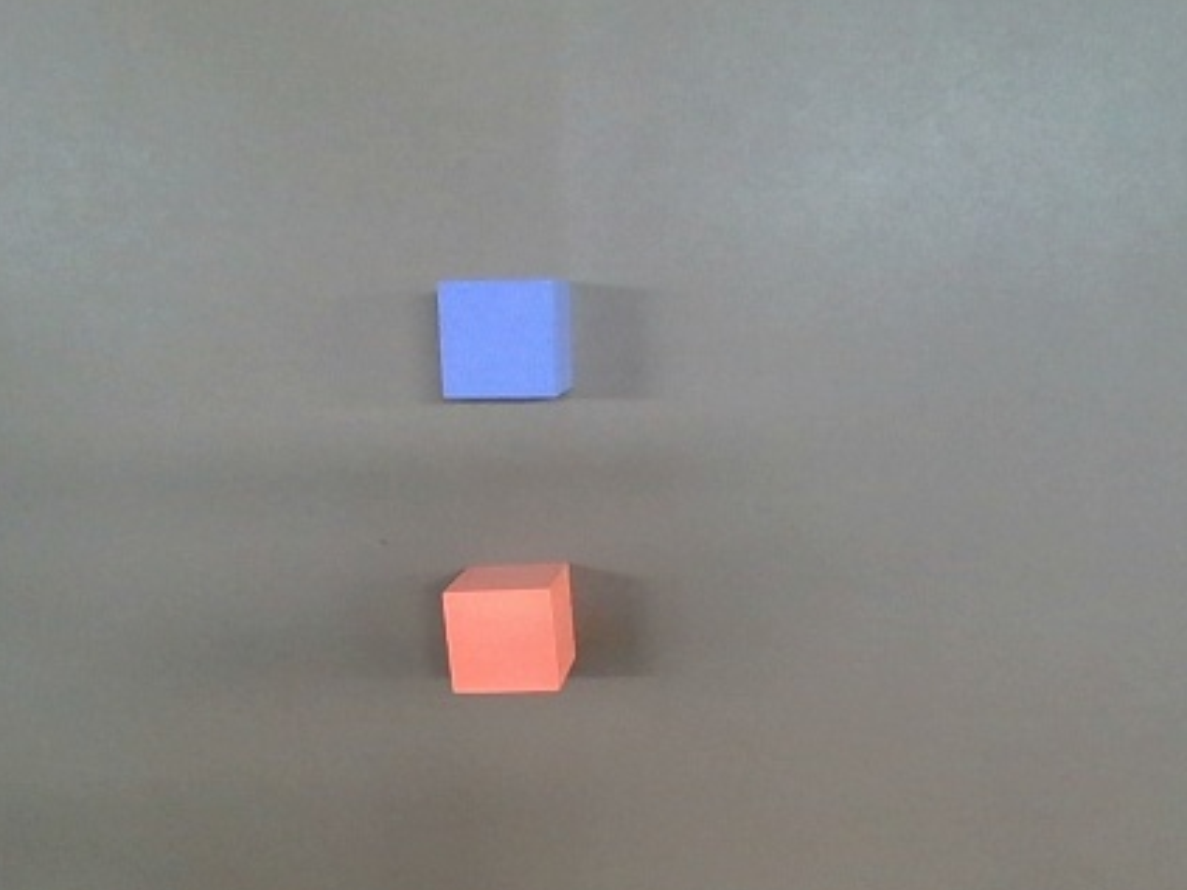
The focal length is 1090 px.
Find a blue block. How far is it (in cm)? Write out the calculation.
Pixel: (506, 327)
Edges: (441, 339), (571, 339)
Size in the image = 571 - 441 = 130 px
True size ≈ 6.7 cm
Distance = focal length * true size / size in the image = 1090 * 6.7 / 130 = 56.2 cm
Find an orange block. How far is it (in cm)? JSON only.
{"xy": [506, 613], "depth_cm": 60.2}
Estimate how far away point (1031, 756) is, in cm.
66.6
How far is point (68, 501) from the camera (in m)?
0.673
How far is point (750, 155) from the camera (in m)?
0.587
